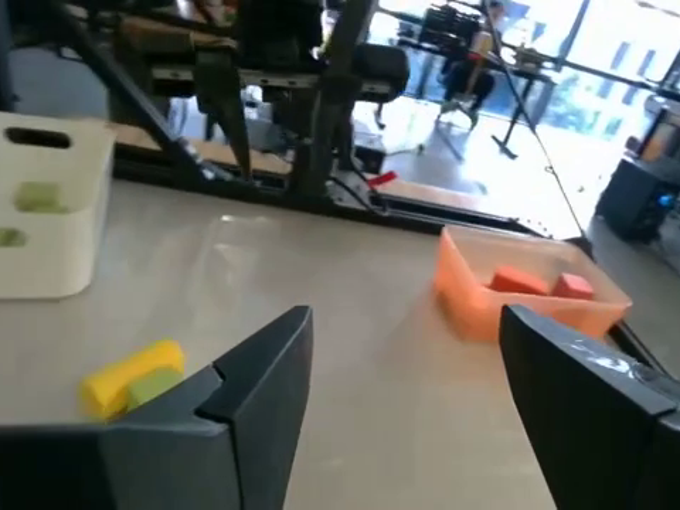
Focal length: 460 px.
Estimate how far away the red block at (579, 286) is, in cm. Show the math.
Physical size ~ 3.8 cm
Opposite edges: (555, 284), (593, 288)
Size in pixels = sqrt((593 - 555)**2 + (288 - 284)**2) = 38 px
Depth = focal length * physical size / size in pixels = 460 * 3.8 / 38 = 46.0 cm
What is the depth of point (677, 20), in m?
4.023
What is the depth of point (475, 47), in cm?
368.5
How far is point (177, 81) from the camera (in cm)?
31.8
